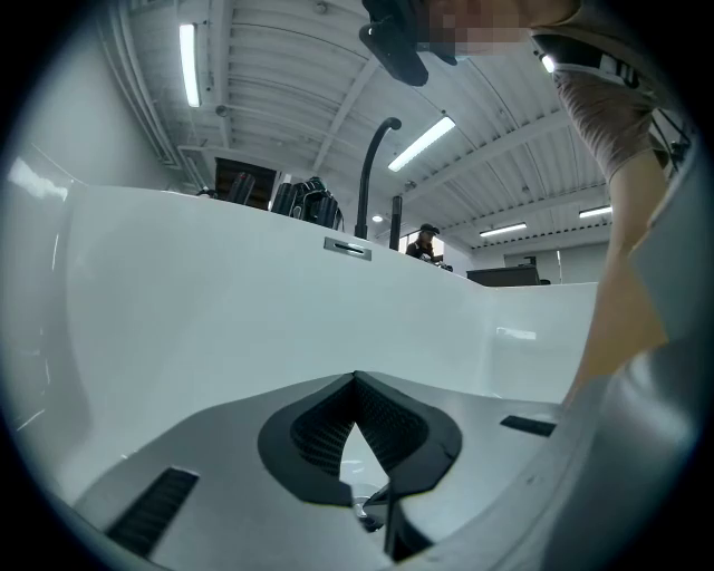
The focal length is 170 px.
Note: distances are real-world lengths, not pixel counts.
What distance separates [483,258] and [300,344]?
6.03m

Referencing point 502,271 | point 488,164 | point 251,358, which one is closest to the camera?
point 251,358

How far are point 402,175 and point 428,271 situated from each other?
309.3cm

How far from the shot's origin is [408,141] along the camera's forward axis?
77.42 inches

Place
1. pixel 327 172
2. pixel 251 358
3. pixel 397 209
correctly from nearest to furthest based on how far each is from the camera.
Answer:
pixel 251 358 < pixel 397 209 < pixel 327 172

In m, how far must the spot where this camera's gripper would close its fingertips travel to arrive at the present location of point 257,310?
0.23

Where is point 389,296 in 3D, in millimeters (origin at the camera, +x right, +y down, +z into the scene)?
(75, 25, 383)

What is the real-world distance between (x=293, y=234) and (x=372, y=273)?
0.18 meters

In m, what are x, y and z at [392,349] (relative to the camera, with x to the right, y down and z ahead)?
(0.082, 0.151, 0.376)

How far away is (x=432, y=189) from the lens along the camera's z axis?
2.69 m

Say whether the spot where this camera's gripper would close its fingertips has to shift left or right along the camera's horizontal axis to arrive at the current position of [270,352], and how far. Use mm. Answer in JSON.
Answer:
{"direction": "left", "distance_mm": 157}

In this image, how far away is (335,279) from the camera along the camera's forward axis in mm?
325

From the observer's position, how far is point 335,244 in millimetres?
331

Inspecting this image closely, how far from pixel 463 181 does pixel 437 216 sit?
4.575 ft

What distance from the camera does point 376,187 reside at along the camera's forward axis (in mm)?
3210

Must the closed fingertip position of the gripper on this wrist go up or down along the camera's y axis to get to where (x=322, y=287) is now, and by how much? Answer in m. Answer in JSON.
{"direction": "up", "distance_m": 0.050}

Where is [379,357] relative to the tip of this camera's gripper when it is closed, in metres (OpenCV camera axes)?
(0.043, 0.109, 0.250)

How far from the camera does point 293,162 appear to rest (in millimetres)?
2447

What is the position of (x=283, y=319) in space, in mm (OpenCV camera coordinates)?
(-127, 59, 275)

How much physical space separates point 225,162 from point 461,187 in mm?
4490

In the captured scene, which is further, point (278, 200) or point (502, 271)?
point (502, 271)

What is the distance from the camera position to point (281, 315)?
0.27 metres

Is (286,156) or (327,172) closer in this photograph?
(286,156)

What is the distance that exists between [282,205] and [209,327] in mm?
262

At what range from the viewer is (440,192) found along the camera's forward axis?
9.734 ft

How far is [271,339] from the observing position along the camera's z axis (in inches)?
10.35

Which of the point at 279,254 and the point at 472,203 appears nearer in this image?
the point at 279,254
